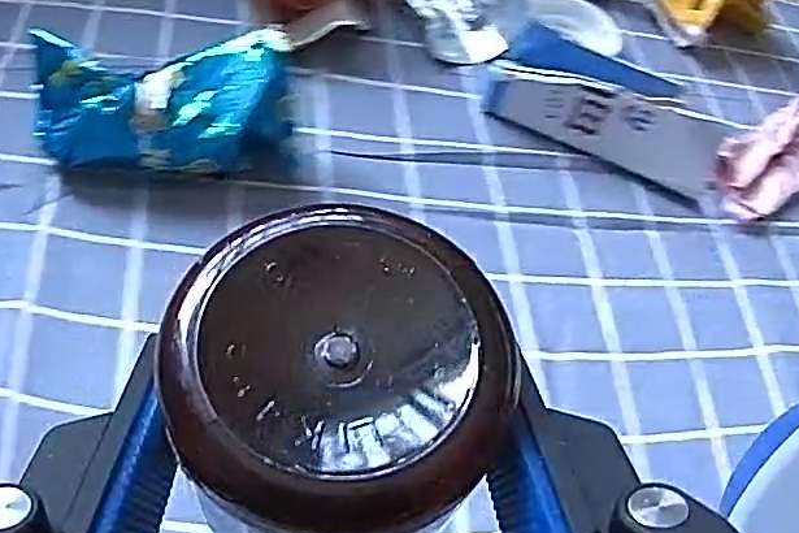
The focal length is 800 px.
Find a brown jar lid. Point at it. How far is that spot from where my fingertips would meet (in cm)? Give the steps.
Where the fingertips would meet: at (327, 380), depth ≈ 13.1 cm
Brown jar lid: at (334, 351), depth ≈ 9.6 cm
Forward = object depth − fingertip depth = 9.6 − 13.1 = -3.5 cm
Right of the fingertips ≈ 0.1 cm
Down from the fingertips ≈ -1.3 cm
Straight-line distance = √(forward² + right² + down²) = √((-3.5)² + 0.1² + (-1.3)²) = 3.7 cm
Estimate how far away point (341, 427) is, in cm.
9.1
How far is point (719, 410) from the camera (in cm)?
20.6
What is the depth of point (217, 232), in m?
0.223
